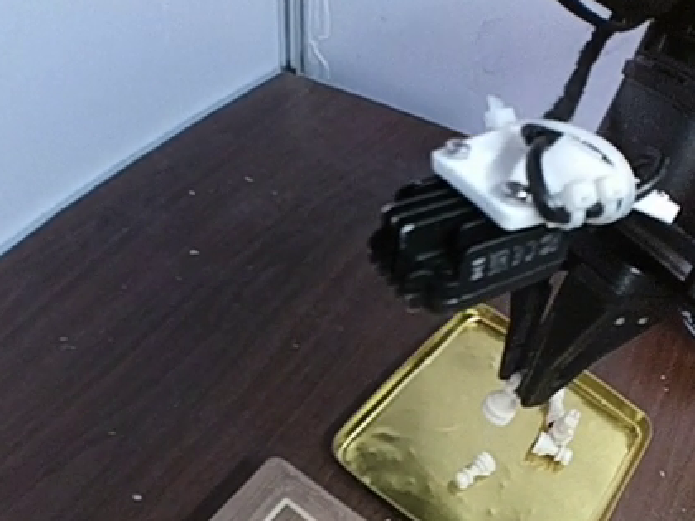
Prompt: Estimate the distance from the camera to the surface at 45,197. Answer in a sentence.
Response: Seen from the camera, the surface at 45,197 lies at a depth of 52.6 centimeters.

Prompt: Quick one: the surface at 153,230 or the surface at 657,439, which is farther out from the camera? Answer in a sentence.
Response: Of the two, the surface at 657,439 and the surface at 153,230, the farther is the surface at 153,230.

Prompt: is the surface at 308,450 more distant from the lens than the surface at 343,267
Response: No

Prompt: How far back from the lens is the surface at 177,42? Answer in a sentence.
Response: The z-distance from the camera to the surface at 177,42 is 59.6 centimeters.

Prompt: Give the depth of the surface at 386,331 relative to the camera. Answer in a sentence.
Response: Looking through the camera, the surface at 386,331 is about 42.5 centimeters away.

